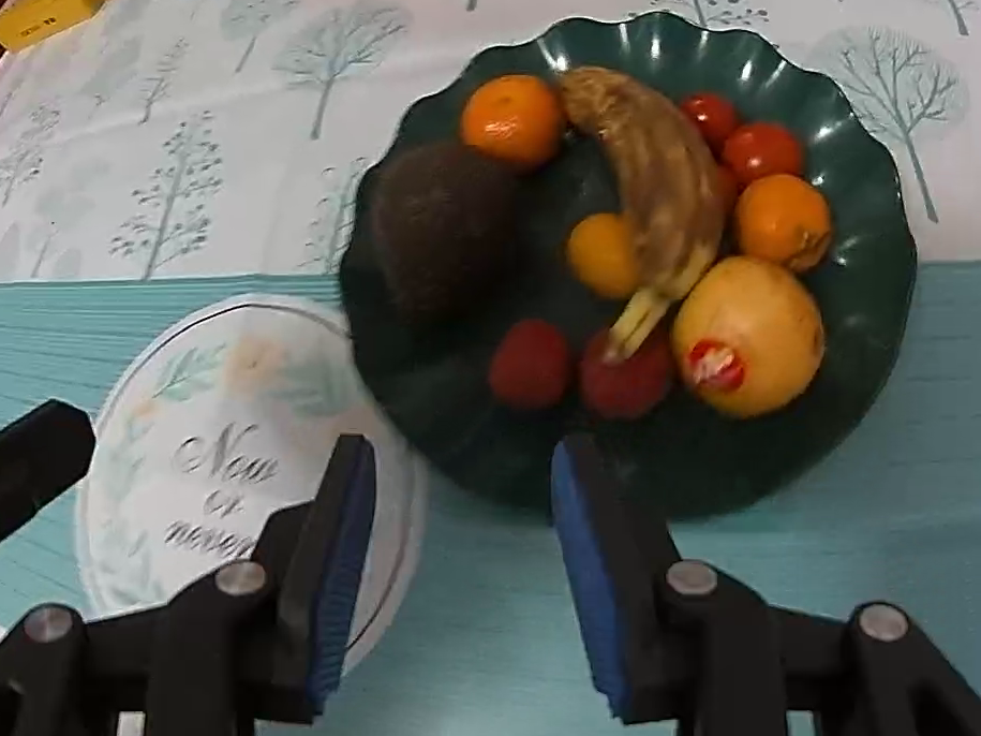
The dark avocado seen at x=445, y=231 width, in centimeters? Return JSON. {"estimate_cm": 5.6}
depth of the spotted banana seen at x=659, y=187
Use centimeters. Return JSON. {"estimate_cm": 21.2}
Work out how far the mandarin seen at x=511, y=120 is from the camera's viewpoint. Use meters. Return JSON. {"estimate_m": 0.279}
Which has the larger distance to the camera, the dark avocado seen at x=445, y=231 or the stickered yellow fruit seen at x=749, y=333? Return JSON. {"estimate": "dark avocado"}
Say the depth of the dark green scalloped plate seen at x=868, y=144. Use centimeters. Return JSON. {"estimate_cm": 23.4}
